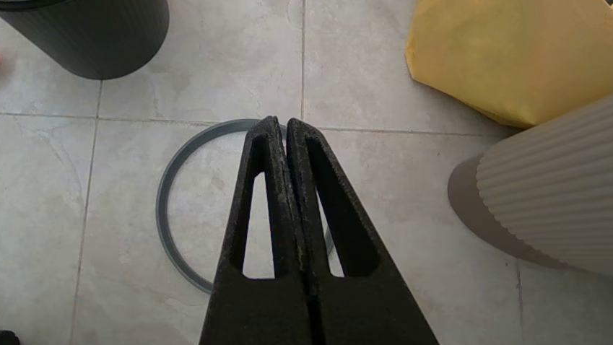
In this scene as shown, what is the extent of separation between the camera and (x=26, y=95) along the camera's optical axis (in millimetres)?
644

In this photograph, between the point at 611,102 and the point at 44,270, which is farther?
the point at 44,270

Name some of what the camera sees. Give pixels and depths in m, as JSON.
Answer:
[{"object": "black bin", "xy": [94, 27], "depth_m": 0.496}]

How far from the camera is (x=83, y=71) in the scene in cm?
62.6

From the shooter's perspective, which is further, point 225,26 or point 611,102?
point 225,26

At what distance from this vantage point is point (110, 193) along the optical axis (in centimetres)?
63.6

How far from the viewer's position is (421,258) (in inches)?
26.73

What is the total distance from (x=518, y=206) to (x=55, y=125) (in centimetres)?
62.0

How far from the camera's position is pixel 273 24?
0.704m

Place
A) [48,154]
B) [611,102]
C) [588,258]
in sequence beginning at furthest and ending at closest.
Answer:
[48,154]
[588,258]
[611,102]

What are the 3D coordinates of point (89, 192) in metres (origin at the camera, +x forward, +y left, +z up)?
(0.632, 0.312, -0.029)

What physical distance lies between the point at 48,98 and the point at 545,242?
0.684 m

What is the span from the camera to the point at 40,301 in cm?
59.8

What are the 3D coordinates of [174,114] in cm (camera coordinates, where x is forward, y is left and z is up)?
(66.9, 19.9, 8.6)

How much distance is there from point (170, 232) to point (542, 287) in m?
0.521

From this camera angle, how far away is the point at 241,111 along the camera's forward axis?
681mm

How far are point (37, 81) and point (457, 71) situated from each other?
0.602 meters

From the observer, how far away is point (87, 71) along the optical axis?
2.048 ft
